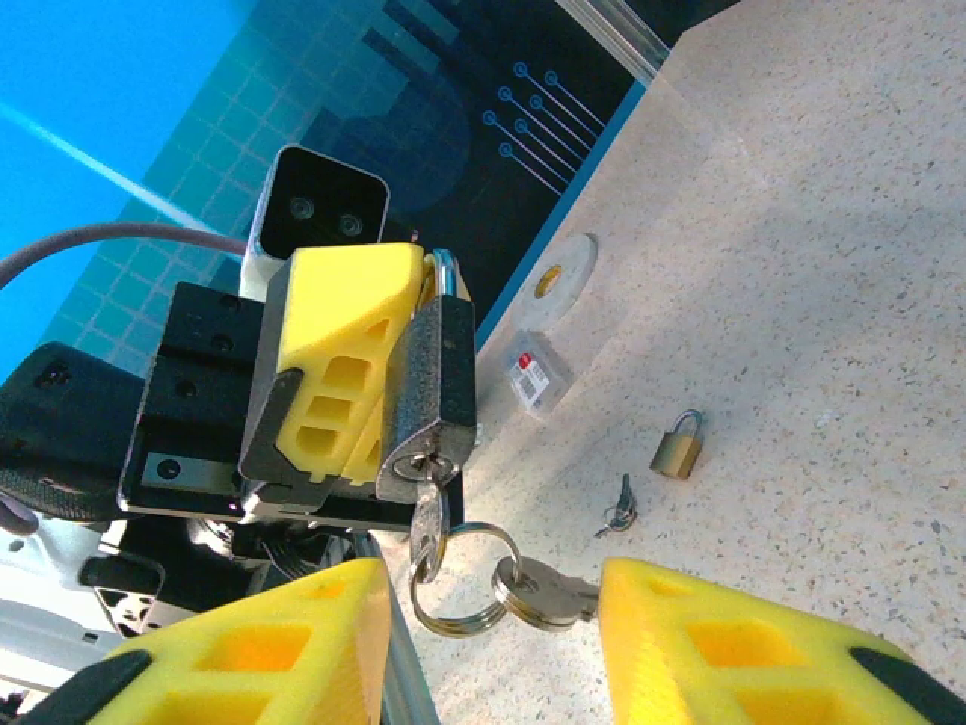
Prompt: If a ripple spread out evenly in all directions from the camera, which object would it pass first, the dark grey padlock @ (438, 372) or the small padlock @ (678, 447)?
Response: The dark grey padlock.

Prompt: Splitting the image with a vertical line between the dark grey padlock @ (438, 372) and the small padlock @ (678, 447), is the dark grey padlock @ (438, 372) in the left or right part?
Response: Left.

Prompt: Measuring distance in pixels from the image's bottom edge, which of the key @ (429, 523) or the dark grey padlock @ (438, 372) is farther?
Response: The dark grey padlock.

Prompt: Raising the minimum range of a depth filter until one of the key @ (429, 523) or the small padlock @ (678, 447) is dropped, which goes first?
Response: The key.

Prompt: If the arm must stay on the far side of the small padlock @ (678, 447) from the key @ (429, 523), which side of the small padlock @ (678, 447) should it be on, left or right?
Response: Right.

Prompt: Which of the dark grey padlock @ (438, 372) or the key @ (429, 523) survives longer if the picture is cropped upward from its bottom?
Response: The dark grey padlock.

